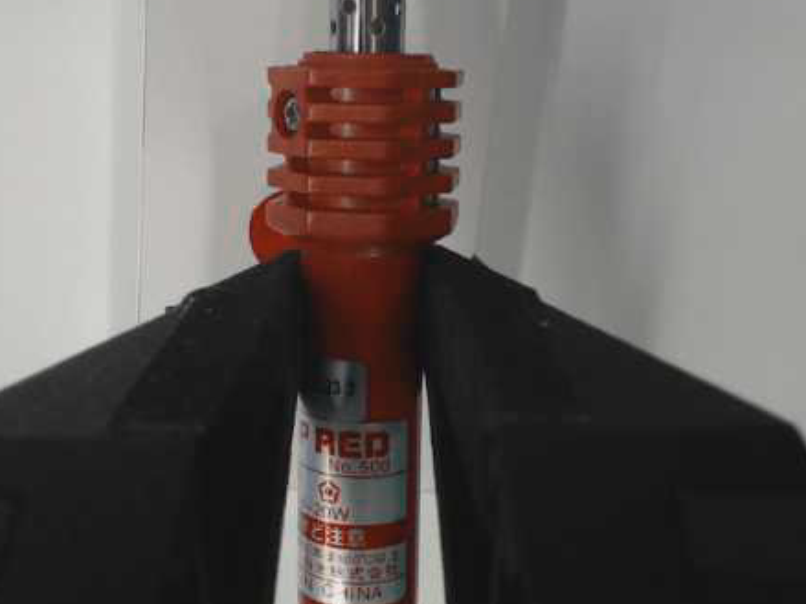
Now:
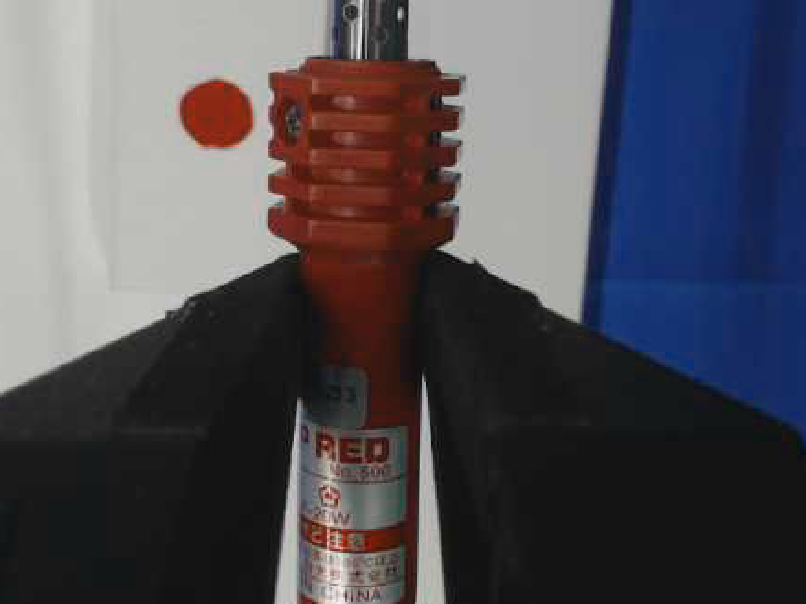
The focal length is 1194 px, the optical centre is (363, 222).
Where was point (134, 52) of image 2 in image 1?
[176, 185]
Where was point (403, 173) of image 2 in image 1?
moved
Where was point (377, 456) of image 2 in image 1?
moved
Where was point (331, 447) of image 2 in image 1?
moved
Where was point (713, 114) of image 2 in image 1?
out of view
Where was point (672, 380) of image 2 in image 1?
on the gripper
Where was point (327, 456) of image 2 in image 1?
moved
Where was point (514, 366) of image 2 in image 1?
on the gripper
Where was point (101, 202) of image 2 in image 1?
hidden
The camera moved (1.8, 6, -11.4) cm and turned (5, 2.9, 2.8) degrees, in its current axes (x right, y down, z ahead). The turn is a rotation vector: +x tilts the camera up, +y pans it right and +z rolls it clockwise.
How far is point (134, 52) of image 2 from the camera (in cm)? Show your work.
Match in image 1: (176, 185)
Lens distortion: small
With the camera's turn undone = (176, 185) rotated by (-5, -2.9, -2.8) degrees = (114, 300)
Disparity in y = 300 - 52 = 248 px
Pixels from centre = 300 - 222 = 78 px
Depth = (focal length * move down - pixels from centre * move ahead) / disparity = (1194 * 6 - 78 * (-11.4)) / 248 = (7164 - (-889.2)) / 248 = 8053.2 / 248 = 32.5 cm
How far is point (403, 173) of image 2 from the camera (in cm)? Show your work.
Match in image 1: it moved, so can't triangulate
Depth: about 14.7 cm
